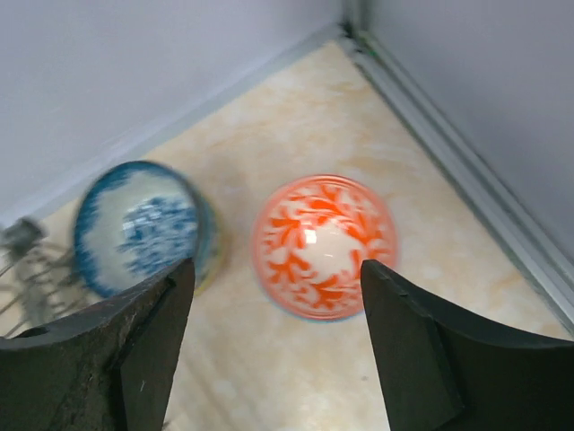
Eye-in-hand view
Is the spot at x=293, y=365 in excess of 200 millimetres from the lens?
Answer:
Yes.
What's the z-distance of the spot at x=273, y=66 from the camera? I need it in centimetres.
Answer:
45 centimetres.
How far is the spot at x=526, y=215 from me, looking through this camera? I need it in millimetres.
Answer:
323 millimetres.
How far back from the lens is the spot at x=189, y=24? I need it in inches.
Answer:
15 inches.
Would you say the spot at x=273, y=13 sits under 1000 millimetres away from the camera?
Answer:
Yes.
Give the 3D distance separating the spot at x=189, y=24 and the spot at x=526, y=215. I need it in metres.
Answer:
0.39 metres.
